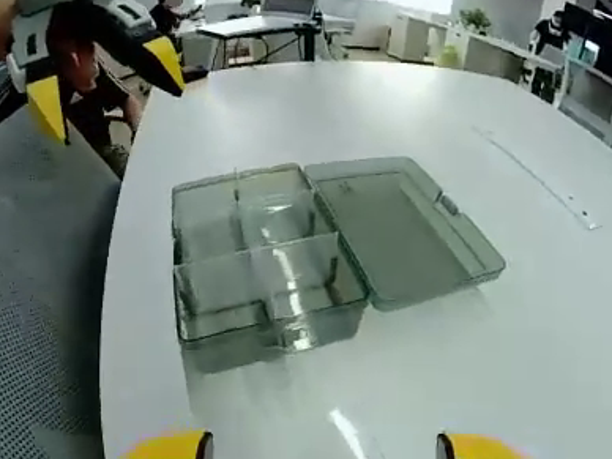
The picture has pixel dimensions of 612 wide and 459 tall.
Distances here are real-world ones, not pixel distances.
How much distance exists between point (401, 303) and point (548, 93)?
420.3 centimetres

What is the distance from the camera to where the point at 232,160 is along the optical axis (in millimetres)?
407

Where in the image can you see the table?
(540, 377)

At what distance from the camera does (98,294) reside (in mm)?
273

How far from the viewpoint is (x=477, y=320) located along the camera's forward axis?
23.3 centimetres

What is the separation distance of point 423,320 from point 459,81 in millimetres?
860

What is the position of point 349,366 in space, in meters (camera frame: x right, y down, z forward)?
(0.029, 0.090, 0.205)

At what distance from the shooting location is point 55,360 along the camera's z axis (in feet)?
0.632

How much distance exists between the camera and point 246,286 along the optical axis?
0.232 meters

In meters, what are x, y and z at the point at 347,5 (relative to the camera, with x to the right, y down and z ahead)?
(0.533, -3.107, 3.785)

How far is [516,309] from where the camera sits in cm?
24.1

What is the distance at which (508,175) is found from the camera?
0.416 meters

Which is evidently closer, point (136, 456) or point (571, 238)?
point (136, 456)

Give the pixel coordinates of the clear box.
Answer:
[303, 251]

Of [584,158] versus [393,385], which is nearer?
[393,385]

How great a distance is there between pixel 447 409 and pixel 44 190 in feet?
1.345

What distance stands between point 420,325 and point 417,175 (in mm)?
157

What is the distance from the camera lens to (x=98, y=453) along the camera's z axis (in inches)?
6.33

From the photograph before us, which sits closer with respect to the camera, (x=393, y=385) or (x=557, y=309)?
(x=393, y=385)
